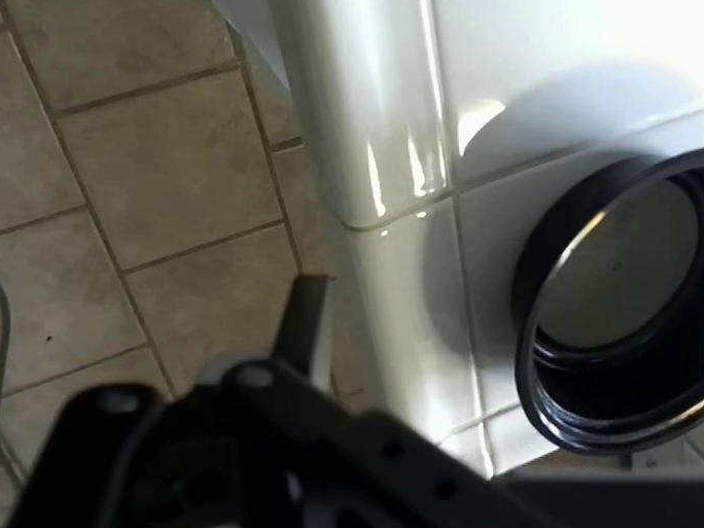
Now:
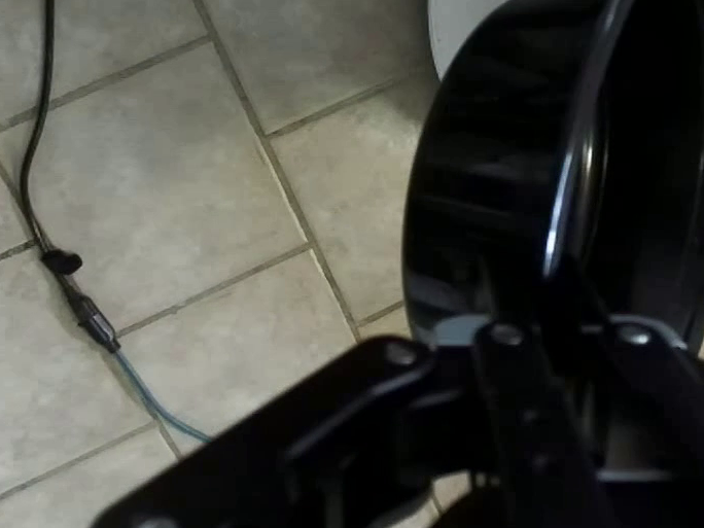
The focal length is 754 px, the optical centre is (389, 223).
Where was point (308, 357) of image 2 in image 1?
[0, 137]
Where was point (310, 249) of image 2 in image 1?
[7, 31]
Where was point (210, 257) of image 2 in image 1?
out of view
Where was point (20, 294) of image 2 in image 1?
out of view
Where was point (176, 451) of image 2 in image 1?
out of view
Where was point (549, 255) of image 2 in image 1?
moved
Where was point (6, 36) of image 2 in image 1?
out of view
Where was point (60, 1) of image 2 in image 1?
out of view
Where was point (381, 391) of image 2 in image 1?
on the gripper
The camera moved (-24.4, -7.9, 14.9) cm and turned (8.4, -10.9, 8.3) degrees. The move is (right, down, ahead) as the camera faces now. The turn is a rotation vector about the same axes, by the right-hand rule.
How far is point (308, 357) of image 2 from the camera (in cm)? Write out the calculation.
In image 1: (0, 137)
Lens distortion: small
With the camera's turn undone = (0, 137) rotated by (-8.4, 10.9, -8.3) degrees = (167, 293)
Parallax in x = 167 - 308 = -141 px
Pixels from centre = 167 - 389 = -222 px
Depth = (focal length * move right - pixels from centre * move ahead) / parallax = (754 * (-24.4) - (-222) * 14.9) / (-141) = (-18397.6 - (-3307.8)) / (-141) = -15089.8 / (-141) = 107.0 cm
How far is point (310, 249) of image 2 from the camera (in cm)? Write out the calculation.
In image 1: (7, 31)
Lens distortion: small
With the camera's turn undone = (7, 31) rotated by (-8.4, 10.9, -8.3) degrees = (165, 196)
Parallax in x = 165 - 310 = -145 px
Pixels from centre = 165 - 389 = -224 px
Depth = (focal length * move right - pixels from centre * move ahead) / parallax = (754 * (-24.4) - (-224) * 14.9) / (-145) = (-18397.6 - (-3337.6)) / (-145) = -15060 / (-145) = 103.9 cm
